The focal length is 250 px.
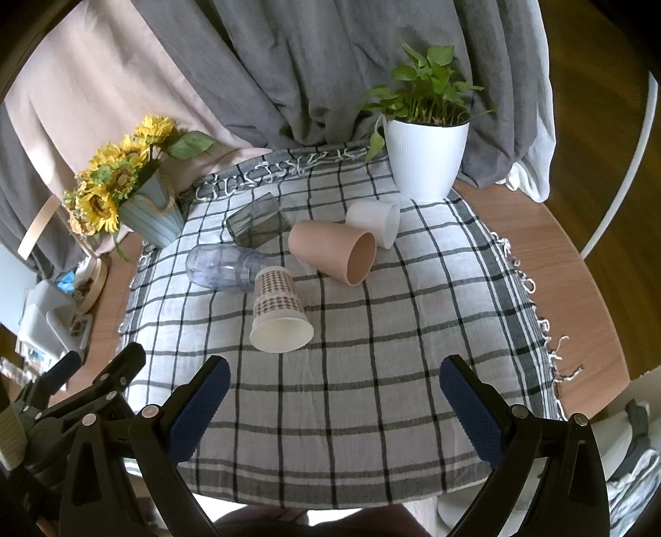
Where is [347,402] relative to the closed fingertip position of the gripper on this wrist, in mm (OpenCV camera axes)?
(14, 97, 137)

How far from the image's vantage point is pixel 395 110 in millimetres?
294

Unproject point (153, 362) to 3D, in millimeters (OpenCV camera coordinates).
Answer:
(-299, 130, 331)

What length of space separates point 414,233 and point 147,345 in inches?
19.33

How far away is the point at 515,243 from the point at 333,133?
0.406 meters

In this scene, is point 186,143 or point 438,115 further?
point 186,143

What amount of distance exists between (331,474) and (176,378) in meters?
0.260

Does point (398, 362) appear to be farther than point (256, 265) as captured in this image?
No

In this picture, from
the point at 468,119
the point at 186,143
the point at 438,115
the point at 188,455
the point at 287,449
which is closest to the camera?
the point at 188,455

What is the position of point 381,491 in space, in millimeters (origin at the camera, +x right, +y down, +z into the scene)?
(51, 222, 202)

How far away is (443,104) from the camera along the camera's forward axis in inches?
11.28

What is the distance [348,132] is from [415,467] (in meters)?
0.572

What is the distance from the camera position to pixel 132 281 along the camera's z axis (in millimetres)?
450

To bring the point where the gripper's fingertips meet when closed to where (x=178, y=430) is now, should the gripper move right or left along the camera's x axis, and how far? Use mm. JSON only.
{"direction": "left", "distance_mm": 52}

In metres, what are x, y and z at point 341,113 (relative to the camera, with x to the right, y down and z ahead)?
(0.015, -0.324, 0.406)

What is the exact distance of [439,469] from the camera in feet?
0.664

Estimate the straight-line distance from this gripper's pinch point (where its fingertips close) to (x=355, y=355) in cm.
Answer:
17.5

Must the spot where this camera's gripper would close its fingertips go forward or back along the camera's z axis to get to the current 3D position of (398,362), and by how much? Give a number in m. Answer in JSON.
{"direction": "forward", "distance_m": 0.152}

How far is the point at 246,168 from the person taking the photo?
51.9cm

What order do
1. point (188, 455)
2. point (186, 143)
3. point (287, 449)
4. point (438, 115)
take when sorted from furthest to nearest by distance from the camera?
point (186, 143) > point (438, 115) > point (287, 449) > point (188, 455)

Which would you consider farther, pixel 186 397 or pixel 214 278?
pixel 214 278

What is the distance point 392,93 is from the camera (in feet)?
0.886

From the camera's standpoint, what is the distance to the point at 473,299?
30.4 cm

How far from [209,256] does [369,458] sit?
1.101 ft

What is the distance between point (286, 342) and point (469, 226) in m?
0.330

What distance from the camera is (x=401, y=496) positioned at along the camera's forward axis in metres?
0.194

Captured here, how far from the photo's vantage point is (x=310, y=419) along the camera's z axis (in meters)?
0.261
